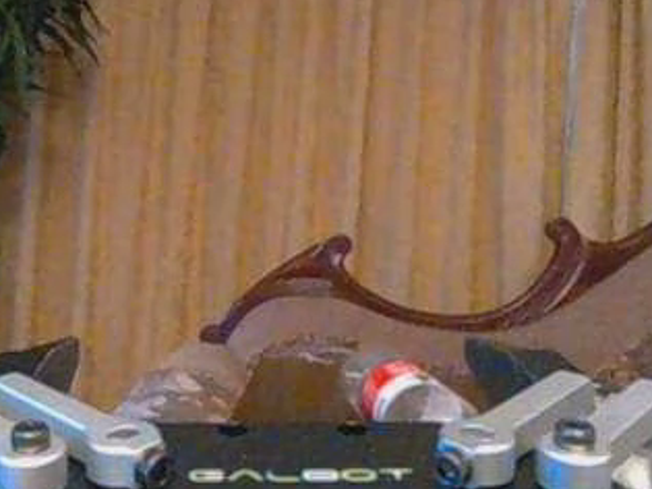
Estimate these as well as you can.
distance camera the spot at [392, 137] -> About 8.6 feet from the camera.
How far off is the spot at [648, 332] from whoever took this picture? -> 6.5 feet.
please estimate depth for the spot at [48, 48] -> 8.4 feet.
